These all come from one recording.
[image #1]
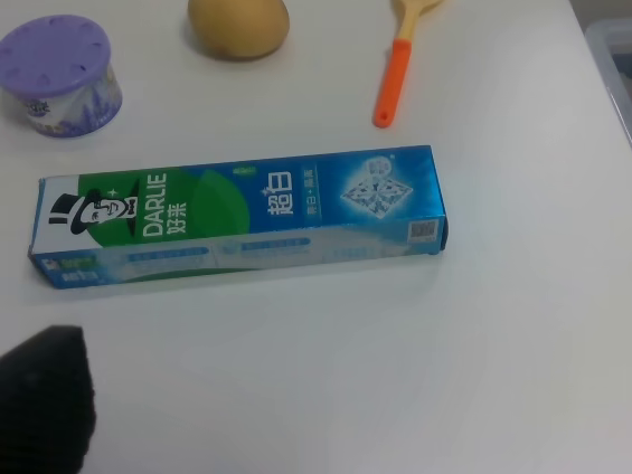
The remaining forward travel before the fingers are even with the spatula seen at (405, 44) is 443 mm.
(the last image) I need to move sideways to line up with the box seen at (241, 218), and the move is 71 mm to the left.
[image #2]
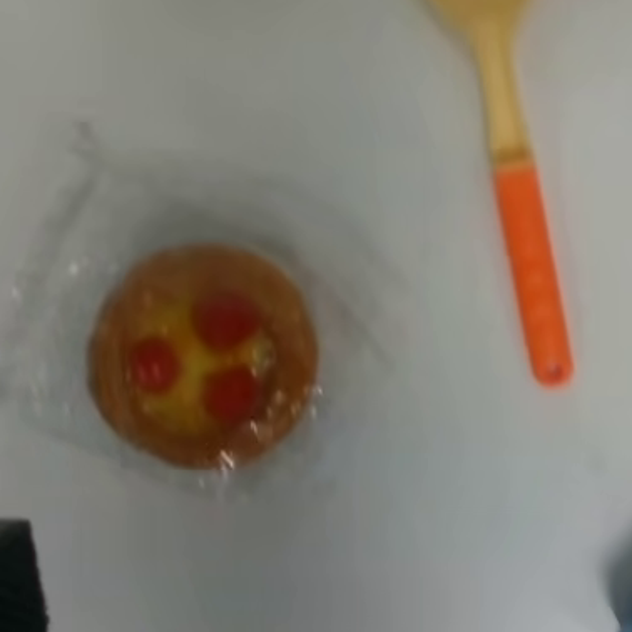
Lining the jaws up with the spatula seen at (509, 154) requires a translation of 17 mm to the right and 8 mm up.
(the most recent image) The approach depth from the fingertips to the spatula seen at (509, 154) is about 214 mm.
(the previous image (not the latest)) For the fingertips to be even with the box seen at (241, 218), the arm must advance 266 mm.
